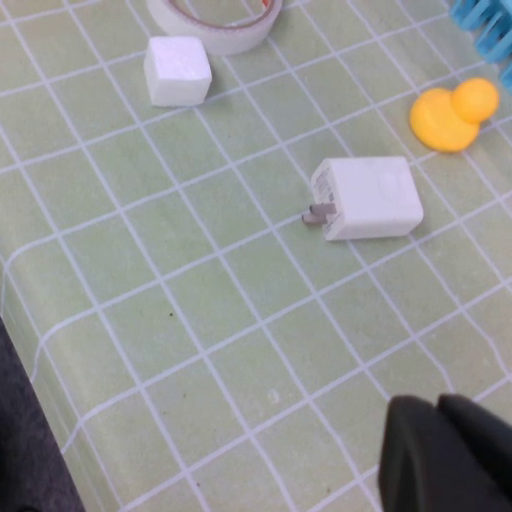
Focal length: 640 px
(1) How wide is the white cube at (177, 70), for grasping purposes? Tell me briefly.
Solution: Close to 1.6 inches.
